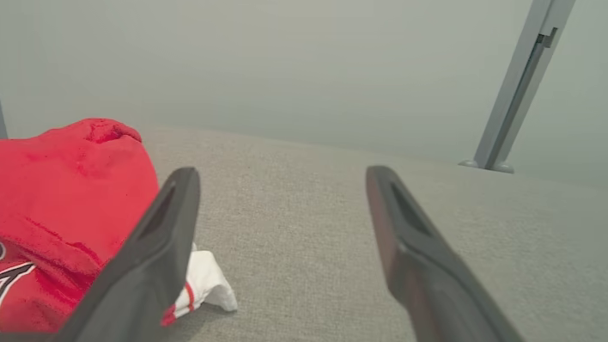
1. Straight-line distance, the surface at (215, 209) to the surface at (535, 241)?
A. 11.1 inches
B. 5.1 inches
A
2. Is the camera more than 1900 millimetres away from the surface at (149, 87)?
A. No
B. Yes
A
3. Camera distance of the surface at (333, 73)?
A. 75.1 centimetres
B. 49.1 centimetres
A
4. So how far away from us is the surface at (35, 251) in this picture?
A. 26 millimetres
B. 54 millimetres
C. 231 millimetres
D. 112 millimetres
C
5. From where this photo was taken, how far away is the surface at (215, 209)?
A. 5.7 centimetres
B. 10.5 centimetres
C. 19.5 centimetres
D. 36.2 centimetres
D
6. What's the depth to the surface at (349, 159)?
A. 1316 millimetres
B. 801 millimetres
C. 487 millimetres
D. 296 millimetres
C
